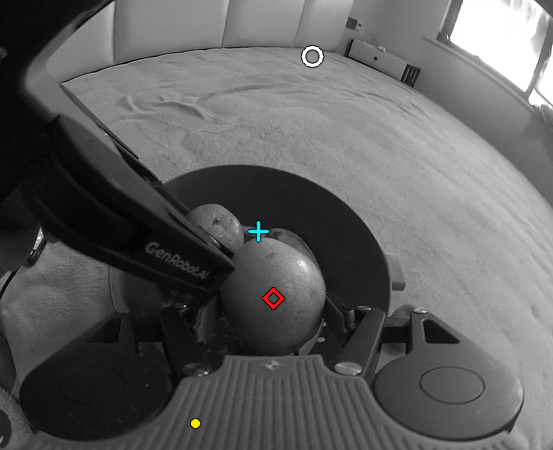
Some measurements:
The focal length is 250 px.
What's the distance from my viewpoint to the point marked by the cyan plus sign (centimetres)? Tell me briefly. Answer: That's 24.7 cm.
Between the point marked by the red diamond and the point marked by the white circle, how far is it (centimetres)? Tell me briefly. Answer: I'd say 132.6 cm.
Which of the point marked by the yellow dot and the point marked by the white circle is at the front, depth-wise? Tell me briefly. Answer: It's the point marked by the yellow dot.
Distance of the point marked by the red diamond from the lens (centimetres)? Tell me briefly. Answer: 11.5 cm, roughly.
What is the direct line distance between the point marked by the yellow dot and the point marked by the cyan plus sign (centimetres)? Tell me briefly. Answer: Best guess: 21.2 cm.
